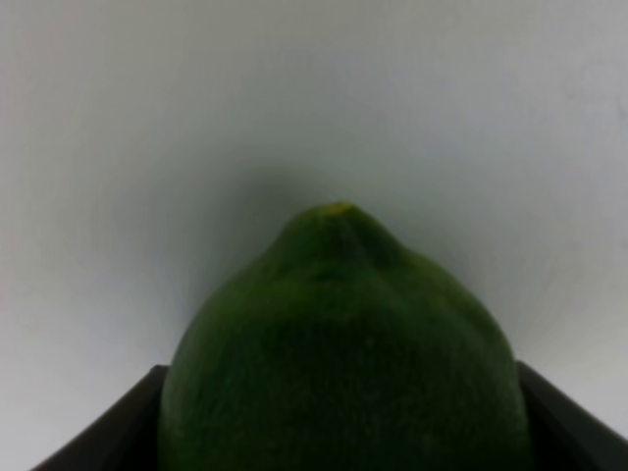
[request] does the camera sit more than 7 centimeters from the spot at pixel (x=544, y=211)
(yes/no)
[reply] Yes.
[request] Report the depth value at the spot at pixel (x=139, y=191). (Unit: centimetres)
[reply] About 10.8 centimeters.
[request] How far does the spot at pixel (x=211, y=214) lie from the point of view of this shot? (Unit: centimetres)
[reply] About 11.0 centimeters.
